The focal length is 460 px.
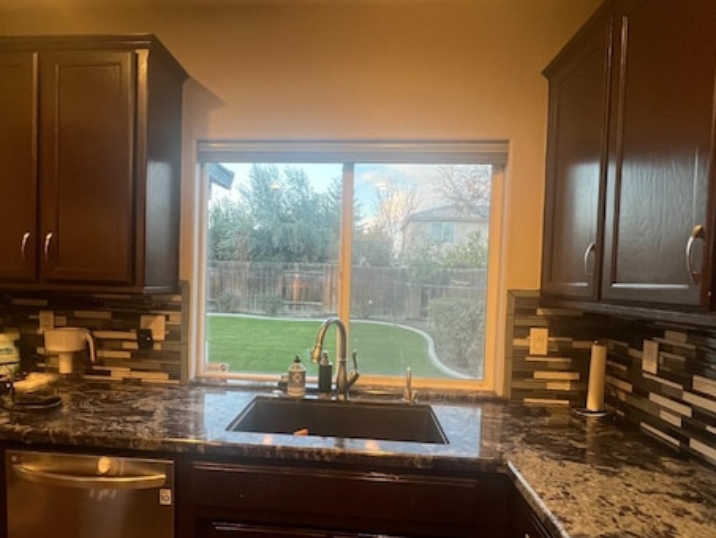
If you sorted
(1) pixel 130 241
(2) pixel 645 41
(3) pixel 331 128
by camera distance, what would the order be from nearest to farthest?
(2) pixel 645 41 < (1) pixel 130 241 < (3) pixel 331 128

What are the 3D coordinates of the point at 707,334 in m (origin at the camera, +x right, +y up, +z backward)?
(1.07, -0.21, -1.48)

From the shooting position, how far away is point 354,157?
2181mm

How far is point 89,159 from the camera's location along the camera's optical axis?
182 centimetres

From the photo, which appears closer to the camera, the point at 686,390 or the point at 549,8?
the point at 686,390

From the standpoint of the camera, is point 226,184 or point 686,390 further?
point 226,184

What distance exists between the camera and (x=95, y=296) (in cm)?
208

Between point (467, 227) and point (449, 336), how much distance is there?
520 millimetres

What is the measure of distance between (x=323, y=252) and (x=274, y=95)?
751mm

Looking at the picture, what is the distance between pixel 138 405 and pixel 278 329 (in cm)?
73

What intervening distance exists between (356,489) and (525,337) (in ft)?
3.47

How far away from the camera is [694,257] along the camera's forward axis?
3.52 ft

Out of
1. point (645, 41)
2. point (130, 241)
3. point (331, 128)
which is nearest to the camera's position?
point (645, 41)

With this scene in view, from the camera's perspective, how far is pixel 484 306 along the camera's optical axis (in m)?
2.21

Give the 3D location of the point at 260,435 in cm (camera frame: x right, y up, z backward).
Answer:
(-33, -57, -153)

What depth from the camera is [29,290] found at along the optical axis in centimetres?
185

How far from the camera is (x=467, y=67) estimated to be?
2.13 m

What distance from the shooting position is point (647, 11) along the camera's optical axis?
135cm

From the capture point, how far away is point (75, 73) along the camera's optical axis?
1815 millimetres

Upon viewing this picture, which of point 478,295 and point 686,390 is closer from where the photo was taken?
point 686,390

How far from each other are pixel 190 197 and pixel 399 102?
1.05 metres

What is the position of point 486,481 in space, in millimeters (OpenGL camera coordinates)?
(392, -660, -1424)

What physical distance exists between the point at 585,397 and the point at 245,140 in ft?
6.25
